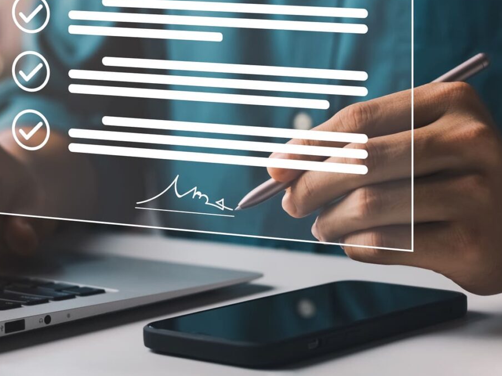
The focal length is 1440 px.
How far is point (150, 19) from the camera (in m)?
0.681
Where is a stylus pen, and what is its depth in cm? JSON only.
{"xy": [282, 186], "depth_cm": 63.9}
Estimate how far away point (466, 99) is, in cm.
62.6
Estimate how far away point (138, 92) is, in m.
0.685
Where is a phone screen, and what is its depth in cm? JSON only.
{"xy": [303, 311], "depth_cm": 64.6}
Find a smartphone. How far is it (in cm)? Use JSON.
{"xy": [302, 323], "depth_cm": 62.6}
